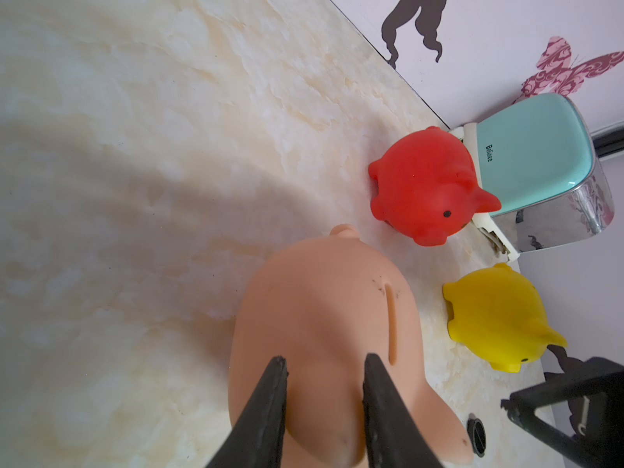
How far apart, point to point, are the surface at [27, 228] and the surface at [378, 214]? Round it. 11 inches
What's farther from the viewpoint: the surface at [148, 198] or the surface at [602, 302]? the surface at [602, 302]
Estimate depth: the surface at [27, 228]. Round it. 5 inches
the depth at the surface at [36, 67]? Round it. 6 inches
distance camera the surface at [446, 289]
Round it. 15 inches
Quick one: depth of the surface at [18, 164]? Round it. 5 inches
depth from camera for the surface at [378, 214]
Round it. 12 inches
